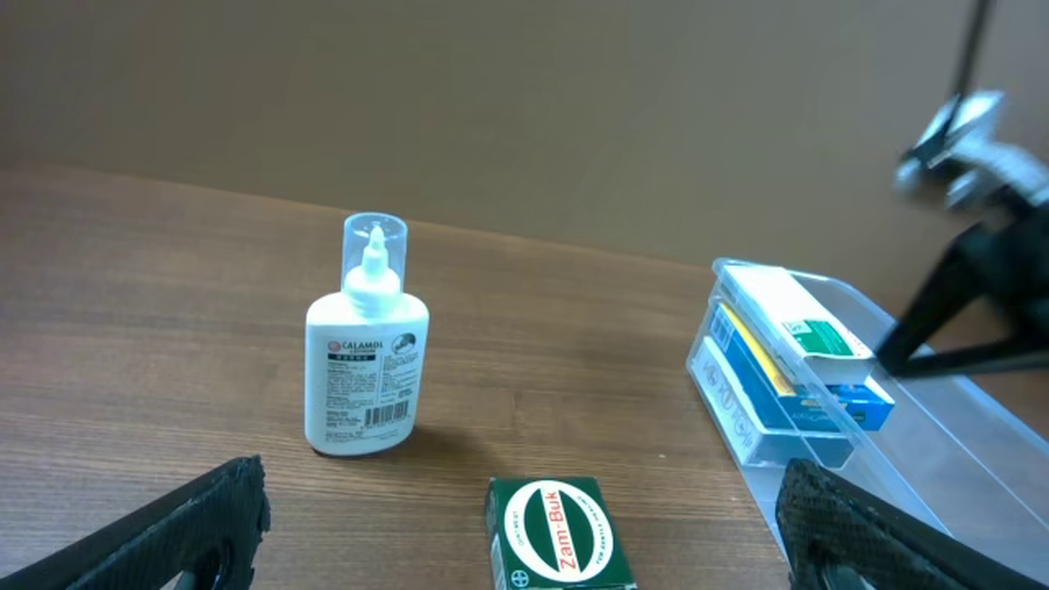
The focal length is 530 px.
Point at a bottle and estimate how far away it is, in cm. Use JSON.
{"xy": [366, 320], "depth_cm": 26.3}
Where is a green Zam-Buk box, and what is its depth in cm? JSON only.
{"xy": [551, 530], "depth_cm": 26.4}
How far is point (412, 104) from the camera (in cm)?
54.8
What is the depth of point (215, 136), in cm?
54.6
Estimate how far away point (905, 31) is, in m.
0.554
